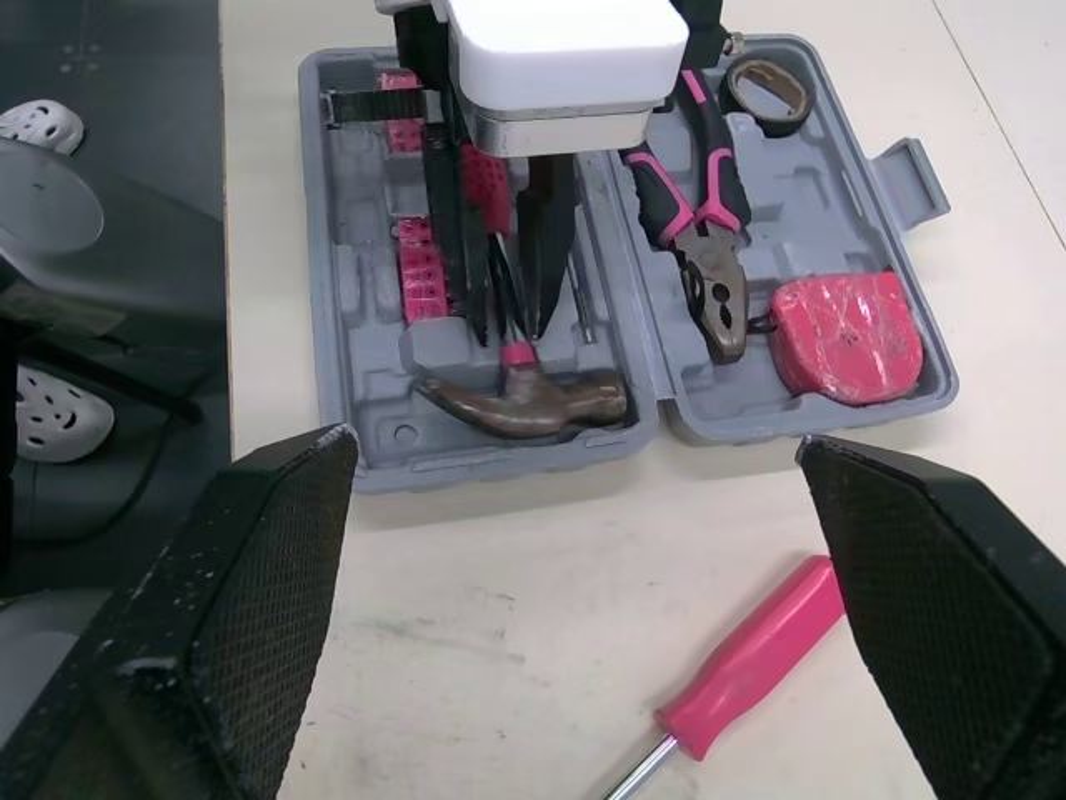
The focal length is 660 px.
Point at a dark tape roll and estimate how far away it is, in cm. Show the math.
Location: (793, 90)
Edge pixels: (725, 78), (808, 116)
Size in the image = √((808 - 725)² + (116 - 78)²) = 91 px
Physical size ≈ 4.3 cm
Distance = focal length · physical size / size in the image = 660 · 4.3 / 91 = 31.2 cm
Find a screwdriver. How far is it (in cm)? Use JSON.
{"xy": [797, 615], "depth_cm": 22.3}
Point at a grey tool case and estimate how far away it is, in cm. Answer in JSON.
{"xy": [835, 212], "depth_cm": 29.3}
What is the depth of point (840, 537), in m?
0.092
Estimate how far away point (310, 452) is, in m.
0.085
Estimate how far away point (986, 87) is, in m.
0.347
